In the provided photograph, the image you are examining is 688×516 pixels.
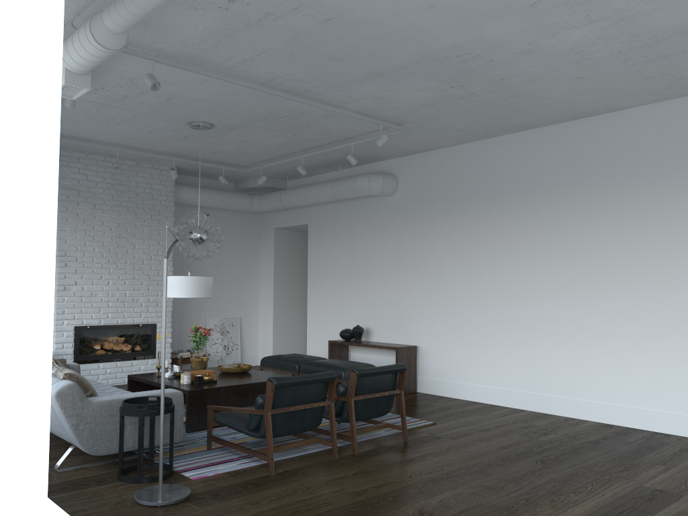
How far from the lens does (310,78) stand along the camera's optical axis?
17.4 ft

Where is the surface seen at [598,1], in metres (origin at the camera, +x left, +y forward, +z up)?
(-1.65, 3.87, 1.66)

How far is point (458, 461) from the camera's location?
470 cm

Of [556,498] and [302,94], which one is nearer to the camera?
[556,498]

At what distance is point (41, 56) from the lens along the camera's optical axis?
7.13ft

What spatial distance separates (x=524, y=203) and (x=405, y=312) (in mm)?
2252

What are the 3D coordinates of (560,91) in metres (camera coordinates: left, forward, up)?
(-2.02, 5.58, 1.56)

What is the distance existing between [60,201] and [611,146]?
6.78m

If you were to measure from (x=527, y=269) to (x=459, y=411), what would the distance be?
180cm

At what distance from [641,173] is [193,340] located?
4991 mm

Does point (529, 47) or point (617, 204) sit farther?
point (617, 204)

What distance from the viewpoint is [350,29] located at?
4.31m

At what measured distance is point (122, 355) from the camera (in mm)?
8411

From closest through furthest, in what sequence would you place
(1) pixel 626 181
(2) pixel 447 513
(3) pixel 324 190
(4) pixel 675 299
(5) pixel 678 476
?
(2) pixel 447 513, (5) pixel 678 476, (4) pixel 675 299, (1) pixel 626 181, (3) pixel 324 190

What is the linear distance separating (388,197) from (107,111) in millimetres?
3888

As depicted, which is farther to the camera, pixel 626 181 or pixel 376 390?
pixel 626 181

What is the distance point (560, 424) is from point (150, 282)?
230 inches

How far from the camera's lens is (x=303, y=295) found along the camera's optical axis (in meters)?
10.9

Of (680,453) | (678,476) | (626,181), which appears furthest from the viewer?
(626,181)

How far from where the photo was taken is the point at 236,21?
4181 millimetres

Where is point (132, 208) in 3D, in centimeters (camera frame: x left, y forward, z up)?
(305, 858, 71)

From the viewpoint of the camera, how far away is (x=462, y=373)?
24.4ft

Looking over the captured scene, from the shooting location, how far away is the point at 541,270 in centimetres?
673
